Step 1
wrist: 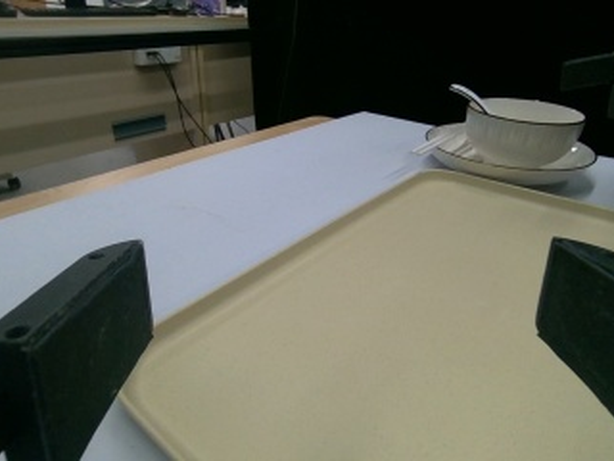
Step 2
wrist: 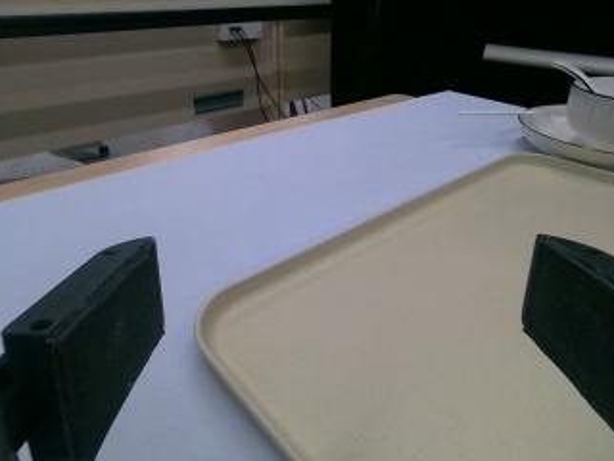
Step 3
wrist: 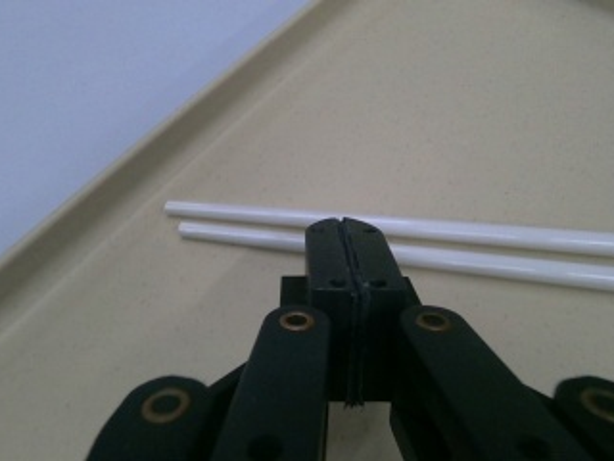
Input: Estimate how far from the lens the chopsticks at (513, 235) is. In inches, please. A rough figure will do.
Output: Around 5 inches.
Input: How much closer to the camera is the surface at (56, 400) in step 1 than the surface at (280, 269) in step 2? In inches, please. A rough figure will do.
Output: 8 inches.
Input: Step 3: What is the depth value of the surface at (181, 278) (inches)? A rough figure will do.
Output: Around 4 inches.
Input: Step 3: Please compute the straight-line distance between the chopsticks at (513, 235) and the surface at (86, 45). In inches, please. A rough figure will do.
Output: Around 6 inches.
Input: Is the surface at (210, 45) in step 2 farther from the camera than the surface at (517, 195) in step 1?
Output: Yes.
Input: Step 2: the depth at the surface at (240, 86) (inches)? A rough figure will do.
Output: Around 60 inches.
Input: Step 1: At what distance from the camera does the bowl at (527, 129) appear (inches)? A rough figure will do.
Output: Around 16 inches.
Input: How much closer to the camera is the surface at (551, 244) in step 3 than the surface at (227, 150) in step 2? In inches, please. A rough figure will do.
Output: 13 inches.
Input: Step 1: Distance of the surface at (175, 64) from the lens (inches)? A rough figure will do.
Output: Around 57 inches.
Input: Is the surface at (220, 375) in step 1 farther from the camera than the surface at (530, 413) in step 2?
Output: Yes.
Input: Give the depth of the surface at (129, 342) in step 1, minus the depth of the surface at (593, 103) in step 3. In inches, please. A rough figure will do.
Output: -2 inches.
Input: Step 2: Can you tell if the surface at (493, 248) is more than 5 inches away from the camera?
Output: Yes.
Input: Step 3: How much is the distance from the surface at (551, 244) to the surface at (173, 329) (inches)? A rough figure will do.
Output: Around 4 inches.
